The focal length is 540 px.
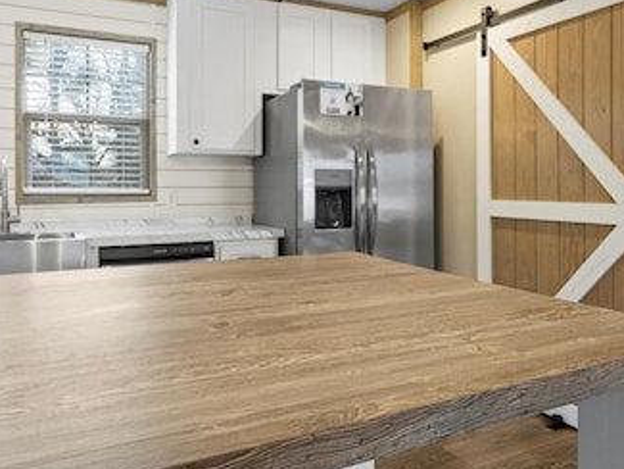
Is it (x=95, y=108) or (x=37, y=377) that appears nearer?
(x=37, y=377)

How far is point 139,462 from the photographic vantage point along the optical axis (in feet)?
1.74

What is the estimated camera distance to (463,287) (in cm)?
136

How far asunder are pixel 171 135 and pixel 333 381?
3077 mm

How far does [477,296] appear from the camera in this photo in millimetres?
1251

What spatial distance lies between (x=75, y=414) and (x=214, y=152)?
3119 millimetres

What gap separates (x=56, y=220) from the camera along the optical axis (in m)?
3.39

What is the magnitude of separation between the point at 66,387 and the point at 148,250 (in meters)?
2.47

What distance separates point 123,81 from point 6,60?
0.72 metres

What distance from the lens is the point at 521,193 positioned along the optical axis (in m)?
3.18

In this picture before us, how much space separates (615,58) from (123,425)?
2.78 metres

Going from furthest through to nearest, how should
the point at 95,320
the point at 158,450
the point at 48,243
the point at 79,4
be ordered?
the point at 79,4 → the point at 48,243 → the point at 95,320 → the point at 158,450

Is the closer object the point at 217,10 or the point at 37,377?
the point at 37,377

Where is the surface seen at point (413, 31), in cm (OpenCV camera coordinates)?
(74, -149, 384)

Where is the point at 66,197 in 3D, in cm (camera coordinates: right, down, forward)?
(-161, -25, 344)

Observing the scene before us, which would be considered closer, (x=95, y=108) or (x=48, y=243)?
(x=48, y=243)

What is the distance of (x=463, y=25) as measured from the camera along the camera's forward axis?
3501mm

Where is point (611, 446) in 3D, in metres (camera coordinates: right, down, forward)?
(0.54, 0.37, 1.04)

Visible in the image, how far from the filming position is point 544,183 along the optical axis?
3.04 m

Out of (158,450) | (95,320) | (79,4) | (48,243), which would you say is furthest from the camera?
(79,4)

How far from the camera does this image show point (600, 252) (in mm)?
2750

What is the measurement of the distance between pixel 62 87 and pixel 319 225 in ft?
6.27

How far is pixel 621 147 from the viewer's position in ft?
8.49
